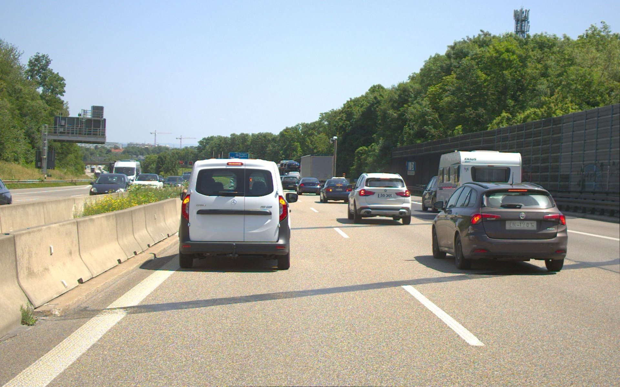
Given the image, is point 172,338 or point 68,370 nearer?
point 68,370

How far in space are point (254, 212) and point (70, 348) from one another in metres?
7.30

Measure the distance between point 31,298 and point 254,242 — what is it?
5875 millimetres

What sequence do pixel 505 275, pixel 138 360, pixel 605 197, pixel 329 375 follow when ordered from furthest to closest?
pixel 605 197
pixel 505 275
pixel 138 360
pixel 329 375

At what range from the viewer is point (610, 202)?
4614 cm

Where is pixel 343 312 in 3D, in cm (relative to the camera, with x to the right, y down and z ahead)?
(39, 137, 1239)

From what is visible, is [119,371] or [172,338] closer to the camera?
[119,371]

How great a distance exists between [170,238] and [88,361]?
46.6 feet

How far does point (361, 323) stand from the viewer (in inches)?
451

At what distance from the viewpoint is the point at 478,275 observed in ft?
58.4

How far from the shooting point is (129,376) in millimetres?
8384

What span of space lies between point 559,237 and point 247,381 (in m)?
9.97

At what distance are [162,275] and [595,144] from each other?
133 feet

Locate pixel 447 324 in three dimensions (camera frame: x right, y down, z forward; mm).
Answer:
(1436, 1386, 11398)

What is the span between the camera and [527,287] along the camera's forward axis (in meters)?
15.7

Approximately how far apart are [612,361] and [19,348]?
5041 millimetres

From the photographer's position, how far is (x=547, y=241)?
17.1m

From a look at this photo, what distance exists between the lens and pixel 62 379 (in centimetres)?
820

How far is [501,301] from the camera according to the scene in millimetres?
13799

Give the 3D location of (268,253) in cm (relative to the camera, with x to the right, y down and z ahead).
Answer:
(-59, 96, 1671)

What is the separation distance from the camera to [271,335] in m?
10.4

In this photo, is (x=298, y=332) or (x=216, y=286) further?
(x=216, y=286)

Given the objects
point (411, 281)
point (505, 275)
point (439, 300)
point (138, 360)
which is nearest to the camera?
point (138, 360)
